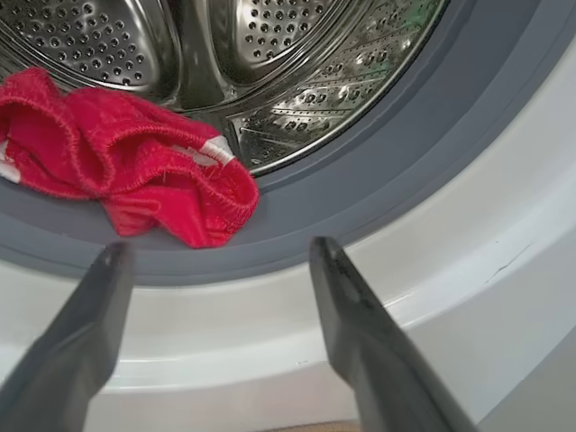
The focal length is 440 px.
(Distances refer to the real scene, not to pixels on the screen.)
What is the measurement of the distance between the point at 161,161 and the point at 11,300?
0.328 feet

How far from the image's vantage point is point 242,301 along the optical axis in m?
0.258

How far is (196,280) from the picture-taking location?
231mm

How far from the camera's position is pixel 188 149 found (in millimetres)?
231

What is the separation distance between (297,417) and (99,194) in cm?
23.3

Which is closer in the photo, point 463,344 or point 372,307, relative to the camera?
point 372,307

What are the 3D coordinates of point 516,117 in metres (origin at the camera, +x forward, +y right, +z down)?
(0.213, 0.106, -0.046)

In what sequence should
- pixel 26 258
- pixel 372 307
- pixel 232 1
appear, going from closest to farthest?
pixel 372 307 < pixel 26 258 < pixel 232 1

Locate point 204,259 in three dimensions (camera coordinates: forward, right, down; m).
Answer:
(0.224, -0.043, 0.022)

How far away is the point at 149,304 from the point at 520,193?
20.9 cm

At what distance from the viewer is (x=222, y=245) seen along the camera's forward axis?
226 millimetres

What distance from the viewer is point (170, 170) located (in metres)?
0.216

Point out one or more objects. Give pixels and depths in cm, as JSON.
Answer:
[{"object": "red garment", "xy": [114, 162], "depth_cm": 20.3}]

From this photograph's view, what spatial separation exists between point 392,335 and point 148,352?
8.63 inches

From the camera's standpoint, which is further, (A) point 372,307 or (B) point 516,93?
(B) point 516,93

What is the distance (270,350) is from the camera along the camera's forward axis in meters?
0.285

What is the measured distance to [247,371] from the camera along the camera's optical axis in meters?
0.284

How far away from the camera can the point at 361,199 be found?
22.4 centimetres
